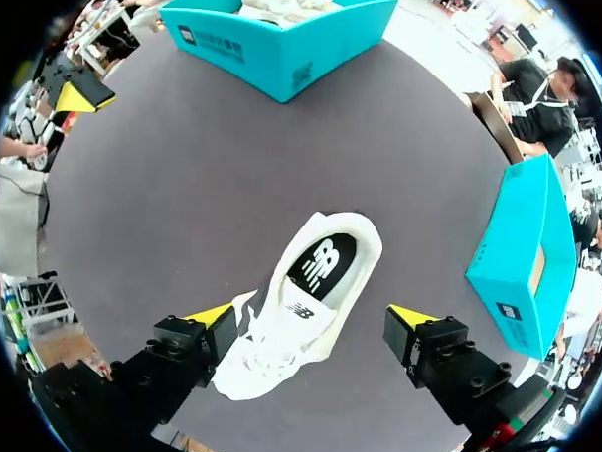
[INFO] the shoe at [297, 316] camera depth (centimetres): 17
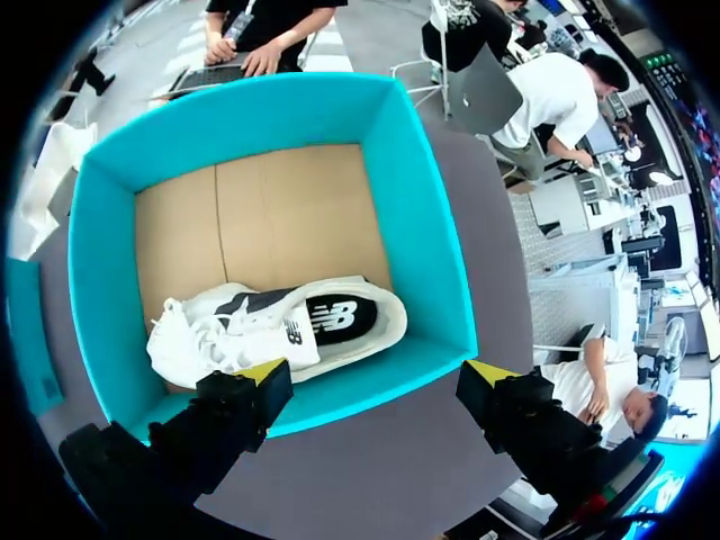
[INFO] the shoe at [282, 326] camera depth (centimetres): 18
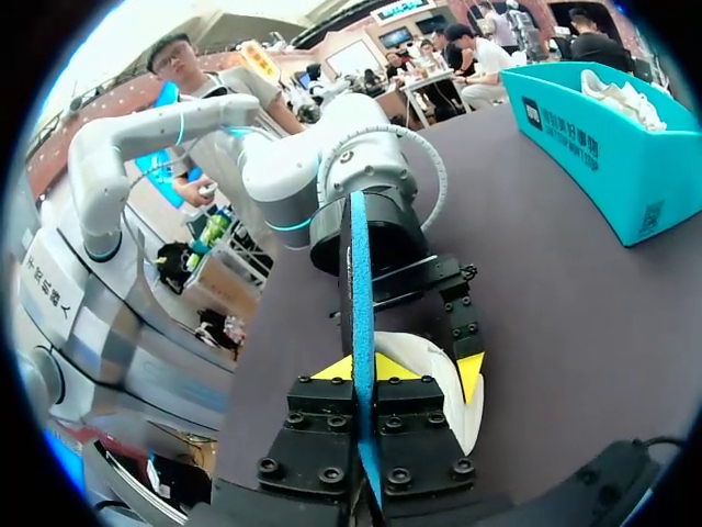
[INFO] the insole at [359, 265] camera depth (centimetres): 9
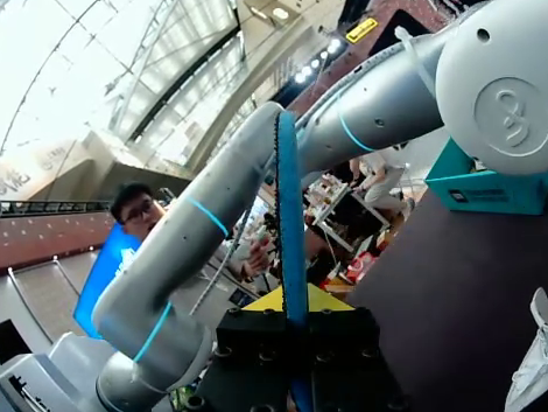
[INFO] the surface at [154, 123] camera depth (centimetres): 585
